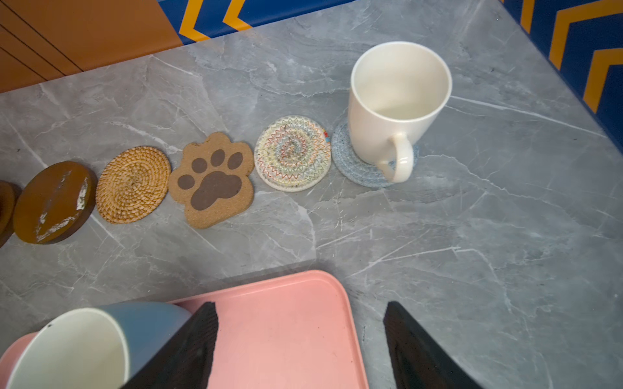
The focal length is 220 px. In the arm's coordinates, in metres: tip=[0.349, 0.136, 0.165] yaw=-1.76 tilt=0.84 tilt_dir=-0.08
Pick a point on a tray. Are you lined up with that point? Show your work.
Tray: at (286, 341)
Going straight down, the gripper lands at: (319, 292)
Offset right in the picture ≈ -0.036 m
Offset up in the picture ≈ -0.042 m
Picture right, in the arm's axes = (cos(yaw), sin(yaw)) = (cos(-1.76), sin(-1.76)) = (-0.188, -0.982)
Picture up, in the arm's axes = (-sin(yaw), cos(yaw)) = (0.982, -0.188)
Move = offset right * picture right + offset up * picture up = -0.036 * (-0.188, -0.982) + (-0.042) * (0.982, -0.188) = (-0.034, 0.043) m
Goal = tip + move = (0.349, 0.136) + (-0.034, 0.043) = (0.315, 0.179) m
Length of the move = sqrt((-0.034)^2 + 0.043^2) = 0.055 m
Lined up (within 0.02 m)? 0.055 >= 0.02, so no
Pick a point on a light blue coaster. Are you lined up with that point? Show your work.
Light blue coaster: at (360, 172)
Going straight down, the gripper lands at: (319, 292)
Offset right in the picture ≈ 0.054 m
Offset up in the picture ≈ 0.126 m
Picture right, in the arm's axes = (cos(yaw), sin(yaw)) = (cos(-1.76), sin(-1.76)) = (-0.188, -0.982)
Picture up, in the arm's axes = (-sin(yaw), cos(yaw)) = (0.982, -0.188)
Move = offset right * picture right + offset up * picture up = 0.054 * (-0.188, -0.982) + 0.126 * (0.982, -0.188) = (0.114, -0.077) m
Goal = tip + move = (0.349, 0.136) + (0.114, -0.077) = (0.463, 0.059) m
Length of the move = sqrt(0.114^2 + (-0.077)^2) = 0.138 m
Lined up (within 0.02 m)? 0.138 >= 0.02, so no
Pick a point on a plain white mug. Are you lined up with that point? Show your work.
Plain white mug: at (401, 78)
Going straight down, the gripper lands at: (319, 292)
Offset right in the picture ≈ 0.093 m
Offset up in the picture ≈ 0.189 m
Picture right, in the arm's axes = (cos(yaw), sin(yaw)) = (cos(-1.76), sin(-1.76)) = (-0.188, -0.982)
Picture up, in the arm's axes = (-sin(yaw), cos(yaw)) = (0.982, -0.188)
Move = offset right * picture right + offset up * picture up = 0.093 * (-0.188, -0.982) + 0.189 * (0.982, -0.188) = (0.168, -0.127) m
Goal = tip + move = (0.349, 0.136) + (0.168, -0.127) = (0.517, 0.009) m
Length of the move = sqrt(0.168^2 + (-0.127)^2) = 0.211 m
Lined up (within 0.02 m)? 0.211 >= 0.02, so no
